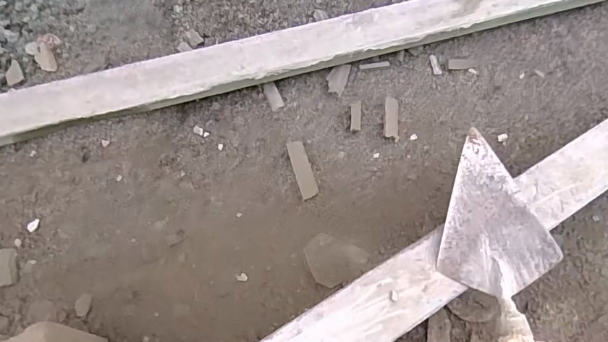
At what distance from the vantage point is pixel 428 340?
0.660 metres

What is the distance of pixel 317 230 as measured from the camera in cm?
73.4

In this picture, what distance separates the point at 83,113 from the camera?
0.765m

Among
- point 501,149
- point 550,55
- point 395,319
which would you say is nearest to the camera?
point 395,319

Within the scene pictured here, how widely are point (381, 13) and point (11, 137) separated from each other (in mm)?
697

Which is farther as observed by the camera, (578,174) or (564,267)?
(564,267)

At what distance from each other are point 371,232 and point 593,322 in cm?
36.6

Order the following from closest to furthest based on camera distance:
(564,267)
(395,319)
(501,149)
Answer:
(395,319), (564,267), (501,149)

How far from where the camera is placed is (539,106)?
868 mm

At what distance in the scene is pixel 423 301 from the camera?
1.640 ft

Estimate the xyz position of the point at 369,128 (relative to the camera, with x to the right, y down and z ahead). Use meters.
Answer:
(0.124, -0.080, 0.825)

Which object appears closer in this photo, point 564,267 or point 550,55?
point 564,267

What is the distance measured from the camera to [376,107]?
84.0 centimetres

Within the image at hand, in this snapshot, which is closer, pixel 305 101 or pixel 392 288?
pixel 392 288

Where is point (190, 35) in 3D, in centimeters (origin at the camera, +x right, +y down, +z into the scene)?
(-23.1, -27.3, 88.6)

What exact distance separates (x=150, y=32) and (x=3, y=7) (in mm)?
284

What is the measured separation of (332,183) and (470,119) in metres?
0.306

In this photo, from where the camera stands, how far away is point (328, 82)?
85.2 centimetres

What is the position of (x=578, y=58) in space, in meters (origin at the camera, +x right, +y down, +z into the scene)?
(0.578, -0.237, 0.920)

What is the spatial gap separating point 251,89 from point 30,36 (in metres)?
0.426

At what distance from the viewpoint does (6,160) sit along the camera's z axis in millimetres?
759

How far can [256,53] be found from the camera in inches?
31.24

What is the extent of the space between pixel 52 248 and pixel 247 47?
1.561 feet
